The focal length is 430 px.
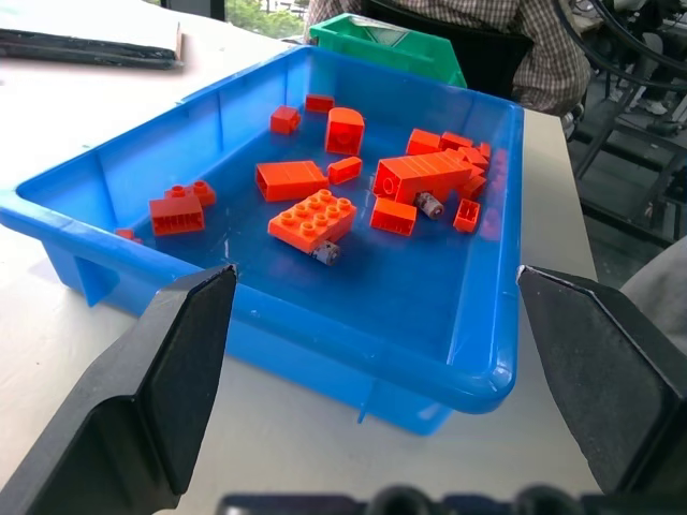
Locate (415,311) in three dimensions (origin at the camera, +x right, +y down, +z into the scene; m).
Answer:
(0.042, 0.031, 0.248)

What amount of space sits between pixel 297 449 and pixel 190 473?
0.382 ft

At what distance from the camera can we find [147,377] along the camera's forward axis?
0.200 feet

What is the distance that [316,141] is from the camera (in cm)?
39.6

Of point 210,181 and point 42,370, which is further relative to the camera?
point 210,181

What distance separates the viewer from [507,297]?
7.21 inches

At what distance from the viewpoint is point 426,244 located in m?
0.300

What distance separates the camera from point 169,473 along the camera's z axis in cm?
6.7

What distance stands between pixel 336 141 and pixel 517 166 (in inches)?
6.17

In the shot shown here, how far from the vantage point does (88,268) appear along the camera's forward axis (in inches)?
7.56

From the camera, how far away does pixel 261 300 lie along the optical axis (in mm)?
159

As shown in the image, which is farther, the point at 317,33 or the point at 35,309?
the point at 317,33

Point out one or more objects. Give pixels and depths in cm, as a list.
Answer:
- checked shirt (537, 44): 83.9 cm

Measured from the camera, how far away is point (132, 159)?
245mm

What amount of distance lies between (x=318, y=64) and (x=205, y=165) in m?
0.201

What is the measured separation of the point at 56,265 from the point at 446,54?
0.491m

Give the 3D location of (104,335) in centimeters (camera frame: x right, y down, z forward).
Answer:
(-11.7, 3.8, 20.6)

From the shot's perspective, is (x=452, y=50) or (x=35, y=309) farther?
(x=452, y=50)
